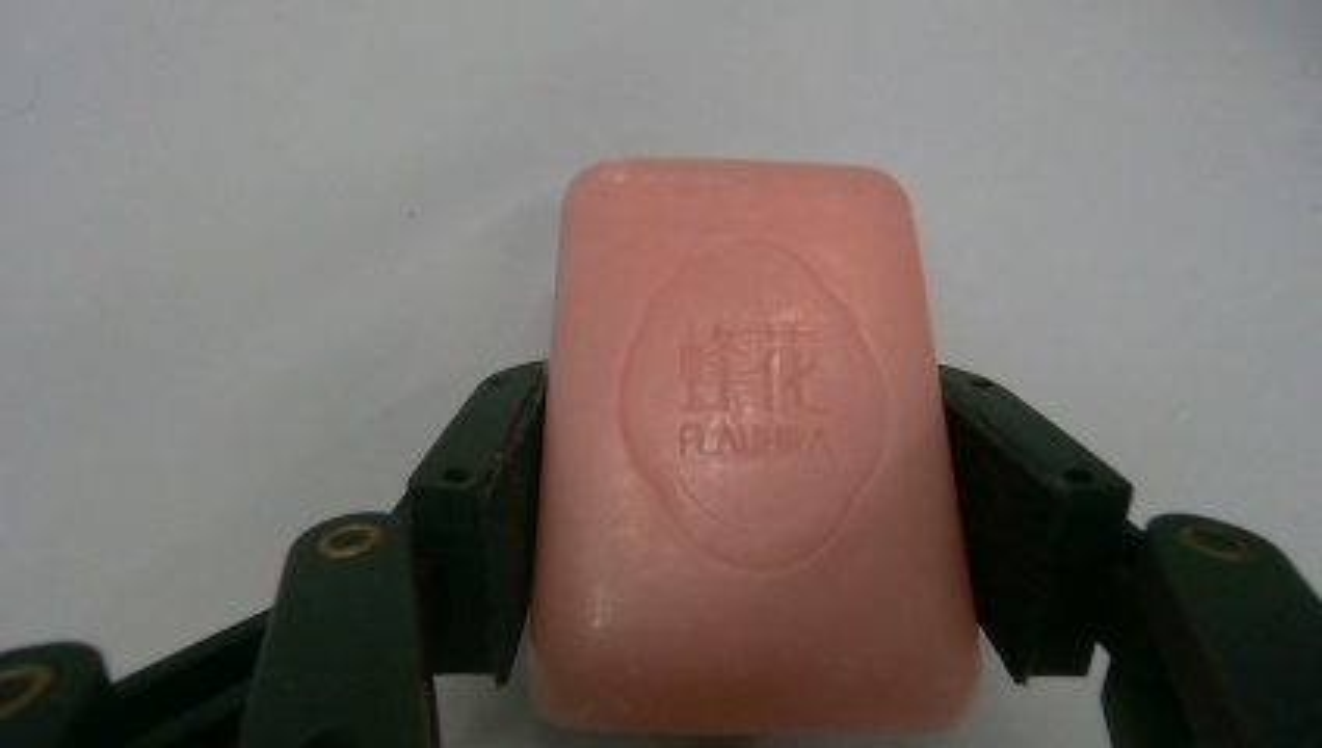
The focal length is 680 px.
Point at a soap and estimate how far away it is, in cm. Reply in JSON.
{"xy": [756, 599], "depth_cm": 7.4}
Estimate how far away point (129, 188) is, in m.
0.126
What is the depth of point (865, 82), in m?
0.140
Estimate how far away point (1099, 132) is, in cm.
13.8
